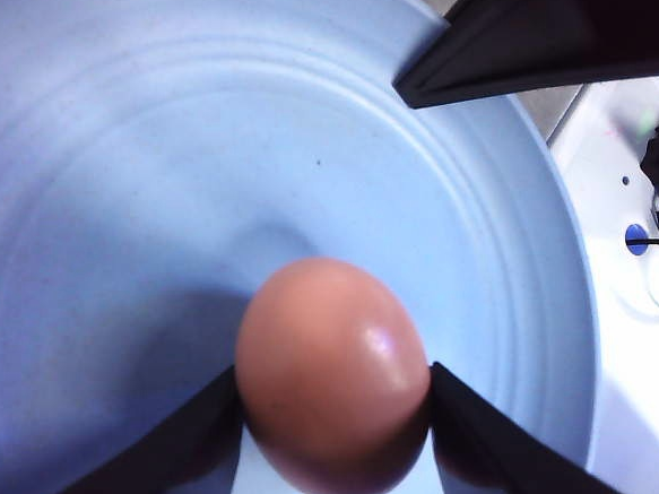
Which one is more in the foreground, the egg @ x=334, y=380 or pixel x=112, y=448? the egg @ x=334, y=380
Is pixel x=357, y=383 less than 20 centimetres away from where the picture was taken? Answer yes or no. yes
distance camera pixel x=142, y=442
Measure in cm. 8.8 centimetres
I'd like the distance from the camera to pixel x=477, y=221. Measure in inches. 7.1 inches
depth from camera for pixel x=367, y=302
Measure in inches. 6.0 inches
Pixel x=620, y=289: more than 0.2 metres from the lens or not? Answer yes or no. yes
